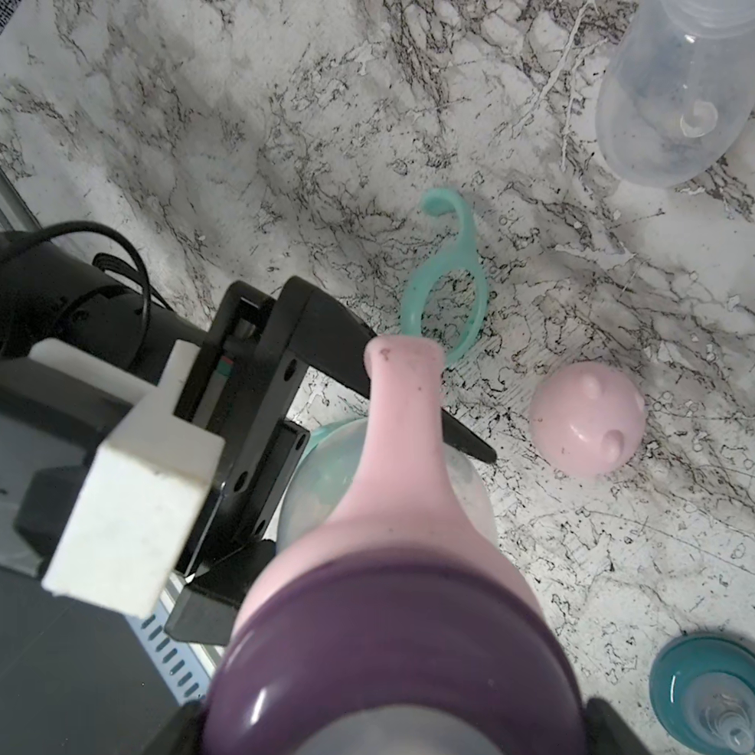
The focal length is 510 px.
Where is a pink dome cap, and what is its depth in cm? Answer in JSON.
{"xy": [585, 420], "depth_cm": 28.7}
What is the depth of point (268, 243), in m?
0.392
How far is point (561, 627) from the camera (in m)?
0.342
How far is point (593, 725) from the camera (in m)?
0.080
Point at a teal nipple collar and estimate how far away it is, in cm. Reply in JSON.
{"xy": [714, 694], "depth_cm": 29.5}
